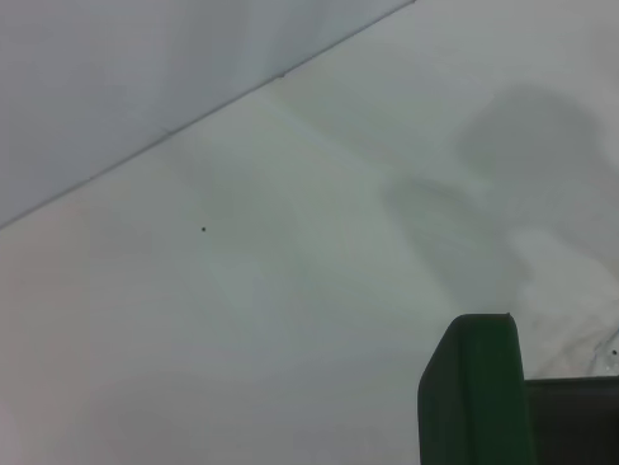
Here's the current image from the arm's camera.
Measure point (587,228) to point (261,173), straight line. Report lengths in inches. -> 7.6
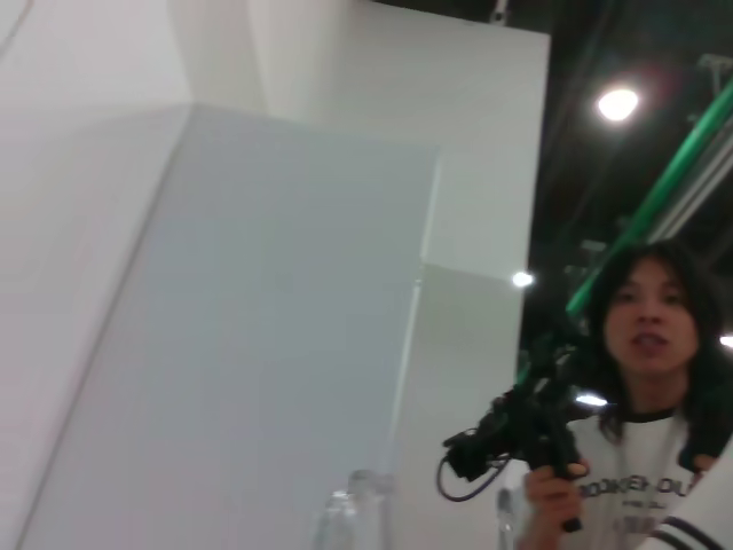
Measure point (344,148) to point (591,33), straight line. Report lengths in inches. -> 108.4
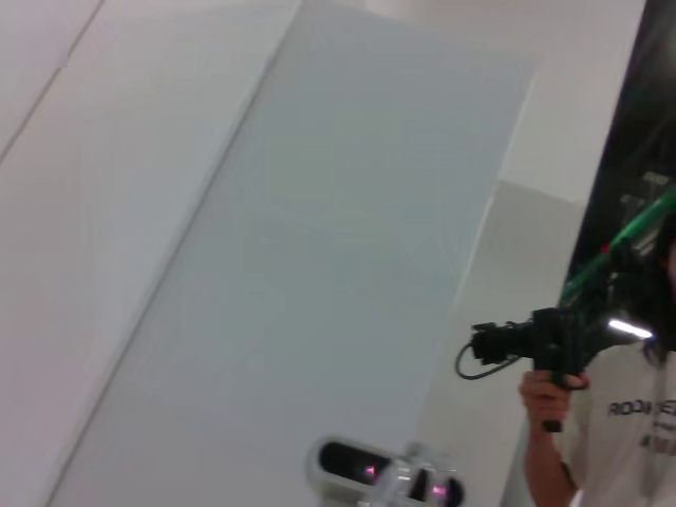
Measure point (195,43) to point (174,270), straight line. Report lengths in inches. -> 11.7
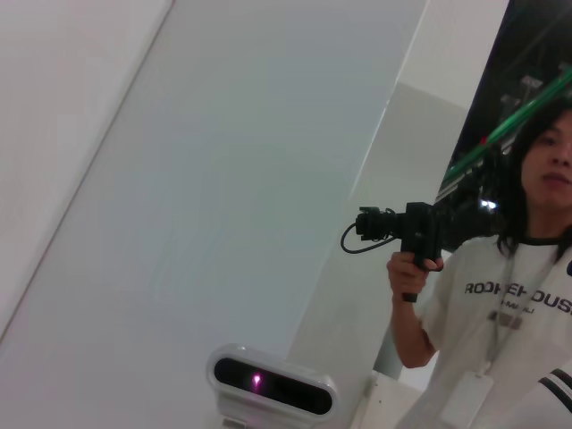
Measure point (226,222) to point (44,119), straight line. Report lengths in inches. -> 11.2
